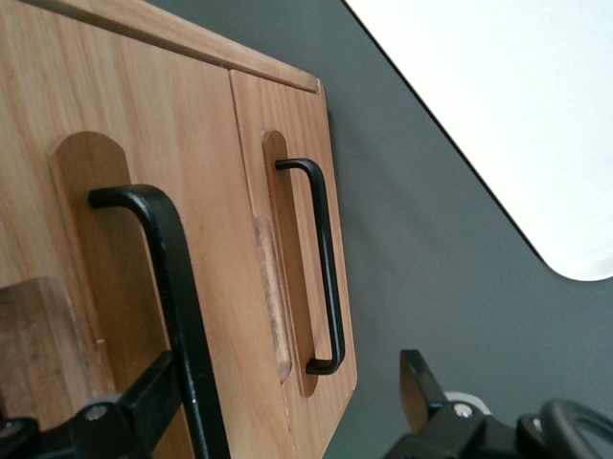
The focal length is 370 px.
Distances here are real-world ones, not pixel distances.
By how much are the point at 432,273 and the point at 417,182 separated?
0.309 ft

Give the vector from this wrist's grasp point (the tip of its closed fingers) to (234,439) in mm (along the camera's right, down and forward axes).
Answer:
(-34, 66, 52)

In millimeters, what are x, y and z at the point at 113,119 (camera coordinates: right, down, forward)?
(-80, -45, 149)

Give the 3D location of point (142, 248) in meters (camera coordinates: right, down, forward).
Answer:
(-0.070, 0.008, 0.153)

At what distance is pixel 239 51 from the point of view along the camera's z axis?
240mm

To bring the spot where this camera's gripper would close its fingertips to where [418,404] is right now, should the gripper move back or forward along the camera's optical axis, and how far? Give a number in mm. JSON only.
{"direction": "back", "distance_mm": 46}

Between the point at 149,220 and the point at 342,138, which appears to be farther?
the point at 342,138

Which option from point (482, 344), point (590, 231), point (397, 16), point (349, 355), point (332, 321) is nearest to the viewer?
point (332, 321)

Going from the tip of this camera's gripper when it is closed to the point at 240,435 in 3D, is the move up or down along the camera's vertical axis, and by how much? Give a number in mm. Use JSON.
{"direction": "down", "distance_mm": 67}

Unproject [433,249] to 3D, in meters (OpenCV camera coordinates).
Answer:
(0.122, 0.019, 0.367)

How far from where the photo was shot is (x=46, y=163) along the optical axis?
124 mm

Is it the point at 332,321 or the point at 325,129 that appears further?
the point at 325,129

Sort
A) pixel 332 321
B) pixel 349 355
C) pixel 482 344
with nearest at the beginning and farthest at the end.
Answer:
pixel 332 321 → pixel 482 344 → pixel 349 355

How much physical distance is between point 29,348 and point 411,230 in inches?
12.63

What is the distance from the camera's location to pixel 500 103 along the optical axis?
31.5 cm

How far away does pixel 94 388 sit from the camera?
5.31 inches

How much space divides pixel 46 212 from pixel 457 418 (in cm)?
14.0

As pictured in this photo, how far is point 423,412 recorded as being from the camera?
10.4 centimetres

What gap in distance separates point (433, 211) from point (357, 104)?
13.0 cm

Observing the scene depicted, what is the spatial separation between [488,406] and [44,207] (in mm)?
420

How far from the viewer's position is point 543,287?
333 millimetres

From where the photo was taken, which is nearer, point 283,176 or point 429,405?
point 429,405

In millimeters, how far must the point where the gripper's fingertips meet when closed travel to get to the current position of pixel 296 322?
131

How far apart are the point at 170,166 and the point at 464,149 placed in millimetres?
262

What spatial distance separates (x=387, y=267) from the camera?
1.281 feet

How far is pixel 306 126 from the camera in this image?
32.6 cm

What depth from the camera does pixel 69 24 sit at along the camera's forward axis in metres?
0.13
